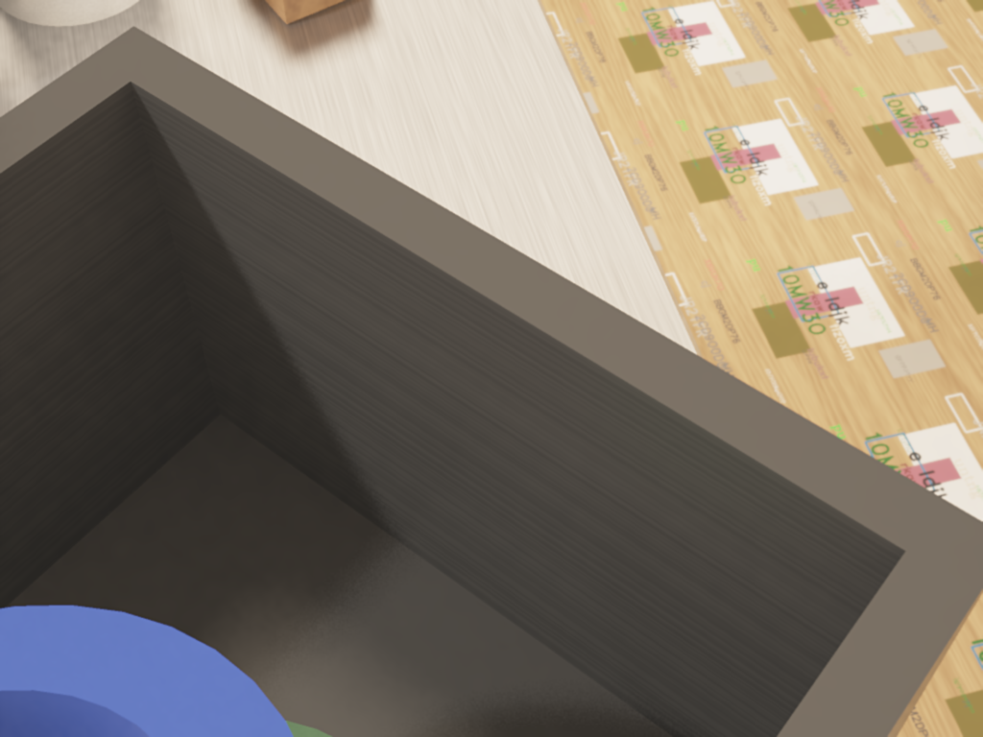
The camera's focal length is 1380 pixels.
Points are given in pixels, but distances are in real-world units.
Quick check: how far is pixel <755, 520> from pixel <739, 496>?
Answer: 0.5 centimeters
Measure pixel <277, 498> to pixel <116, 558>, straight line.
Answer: 4.3 centimeters
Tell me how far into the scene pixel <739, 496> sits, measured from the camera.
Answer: 23.5 centimeters
